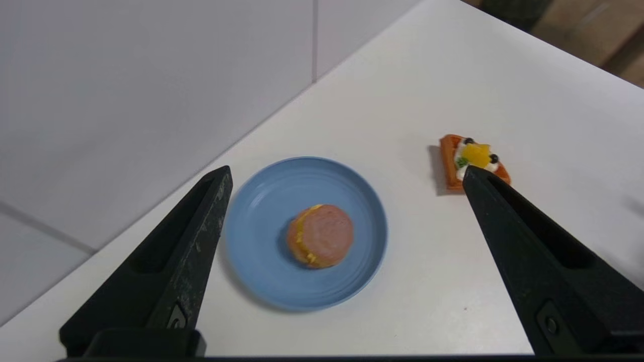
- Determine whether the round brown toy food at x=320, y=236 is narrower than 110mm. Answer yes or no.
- yes
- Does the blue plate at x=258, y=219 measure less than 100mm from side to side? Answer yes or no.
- no
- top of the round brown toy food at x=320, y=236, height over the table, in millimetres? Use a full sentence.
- Measured up from the table, the highest point of the round brown toy food at x=320, y=236 is at 60mm.
